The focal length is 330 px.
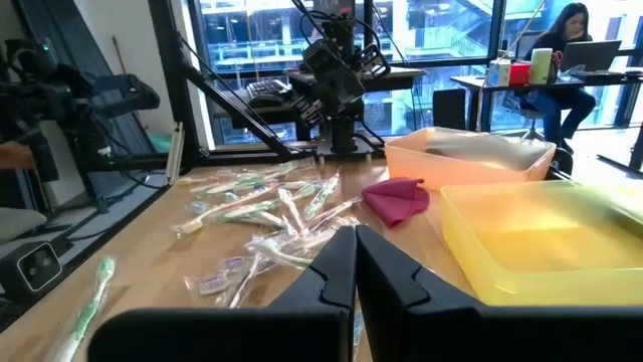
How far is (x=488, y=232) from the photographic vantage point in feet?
1.426

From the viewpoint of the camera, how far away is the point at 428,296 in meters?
0.060

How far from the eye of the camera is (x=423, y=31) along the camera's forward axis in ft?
11.706

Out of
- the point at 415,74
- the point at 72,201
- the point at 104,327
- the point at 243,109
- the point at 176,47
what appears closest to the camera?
the point at 104,327

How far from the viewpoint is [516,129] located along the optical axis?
11.648 ft

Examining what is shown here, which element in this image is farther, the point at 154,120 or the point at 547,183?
the point at 154,120

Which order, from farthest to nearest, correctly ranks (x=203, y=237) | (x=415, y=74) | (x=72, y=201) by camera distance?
(x=72, y=201)
(x=415, y=74)
(x=203, y=237)

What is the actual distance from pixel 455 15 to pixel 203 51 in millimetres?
2841

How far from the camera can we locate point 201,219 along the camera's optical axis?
0.494 metres

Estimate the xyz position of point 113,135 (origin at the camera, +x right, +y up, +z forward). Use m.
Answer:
(-0.535, 0.113, 0.800)

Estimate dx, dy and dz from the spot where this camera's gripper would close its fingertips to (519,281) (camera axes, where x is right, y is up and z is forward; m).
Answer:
(0.144, -0.062, 0.150)

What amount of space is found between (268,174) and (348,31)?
0.312m

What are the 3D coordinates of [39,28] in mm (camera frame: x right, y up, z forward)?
(-1914, 1006, 2133)

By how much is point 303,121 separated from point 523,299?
0.434 meters

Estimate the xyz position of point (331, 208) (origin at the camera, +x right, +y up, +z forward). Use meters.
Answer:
(0.004, -0.045, 0.526)

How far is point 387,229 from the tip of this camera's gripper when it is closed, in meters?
0.361

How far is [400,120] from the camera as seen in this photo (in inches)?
148.72

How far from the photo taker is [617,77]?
2.283m

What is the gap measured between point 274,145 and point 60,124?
472mm

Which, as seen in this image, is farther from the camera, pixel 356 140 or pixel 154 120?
pixel 154 120

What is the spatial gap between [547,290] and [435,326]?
281 millimetres

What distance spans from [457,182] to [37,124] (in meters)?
0.807

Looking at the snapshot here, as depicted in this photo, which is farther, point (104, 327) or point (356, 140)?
point (356, 140)

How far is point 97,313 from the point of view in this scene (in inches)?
13.13

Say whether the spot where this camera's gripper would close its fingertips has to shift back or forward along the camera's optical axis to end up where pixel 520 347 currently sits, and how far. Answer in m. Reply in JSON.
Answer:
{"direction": "back", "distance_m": 0.074}

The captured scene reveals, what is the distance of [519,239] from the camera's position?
41.6cm

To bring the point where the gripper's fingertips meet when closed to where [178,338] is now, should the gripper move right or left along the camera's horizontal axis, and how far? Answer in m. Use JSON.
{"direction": "left", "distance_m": 0.027}
